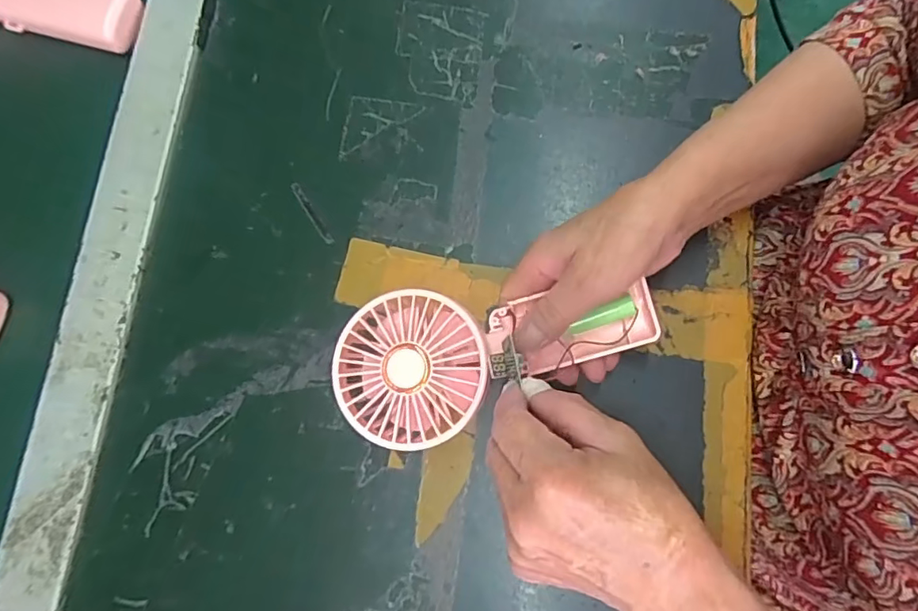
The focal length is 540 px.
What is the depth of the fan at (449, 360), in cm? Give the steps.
Edges: (347, 423), (644, 280)
True span ≈ 18.9 cm
Span in pixels = sqrt((644 - 347)^2 + (423 - 280)^2) = 330 px
Depth = focal length * true span / span in pixels = 540 * 18.9 / 330 = 30.9 cm
